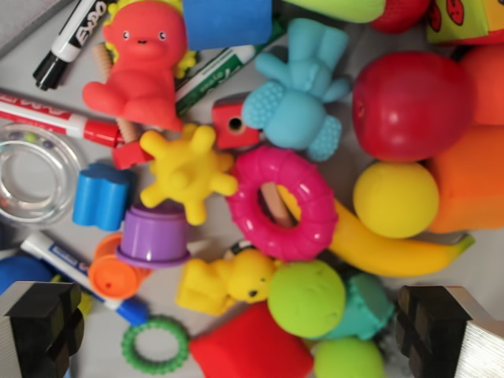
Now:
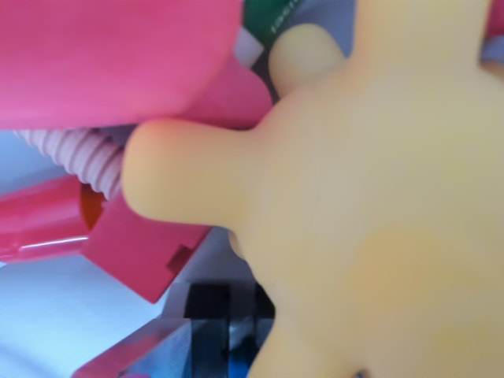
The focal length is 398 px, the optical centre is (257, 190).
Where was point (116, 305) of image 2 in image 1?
[99, 151]
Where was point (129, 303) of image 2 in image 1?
[103, 152]
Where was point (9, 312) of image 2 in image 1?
[64, 139]
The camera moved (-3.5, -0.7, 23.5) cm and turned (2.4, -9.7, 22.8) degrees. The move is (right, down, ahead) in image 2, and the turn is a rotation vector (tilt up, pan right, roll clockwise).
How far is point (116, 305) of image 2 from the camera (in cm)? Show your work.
In image 1: (99, 151)
Lens distortion: small
Corrected for the turn = (99, 151) rotated by (-2.4, 9.7, -22.8) degrees = (172, 217)
Disparity in y = 217 − 305 = -88 px
Pixels from centre = 217 − 190 = 27 px
Depth = (focal length × move down − pixels from centre × move ahead) / disparity = (398 × (-0.7) − 27 × 23.5) / (-88) = (-278.6 − 634.5) / (-88) = -913.1 / (-88) = 10.4 cm
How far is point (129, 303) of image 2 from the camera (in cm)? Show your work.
In image 1: (103, 152)
Lens distortion: small
Corrected for the turn = (103, 152) rotated by (-2.4, 9.7, -22.8) degrees = (175, 216)
Disparity in y = 216 − 303 = -87 px
Pixels from centre = 216 − 190 = 26 px
Depth = (focal length × move down − pixels from centre × move ahead) / disparity = (398 × (-0.7) − 26 × 23.5) / (-87) = (-278.6 − 611) / (-87) = -889.6 / (-87) = 10.2 cm
